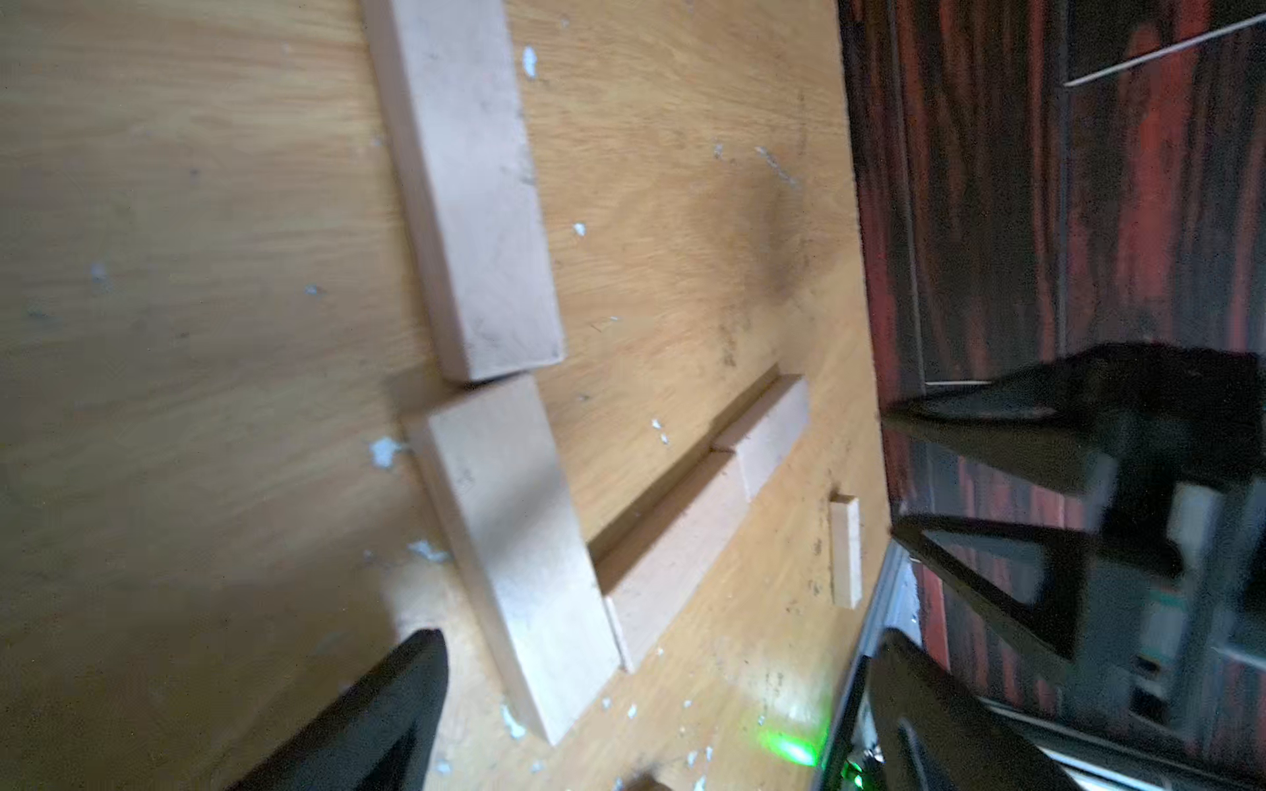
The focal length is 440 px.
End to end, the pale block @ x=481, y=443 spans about 9.0 cm.
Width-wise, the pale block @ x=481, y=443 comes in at 3.1 cm.
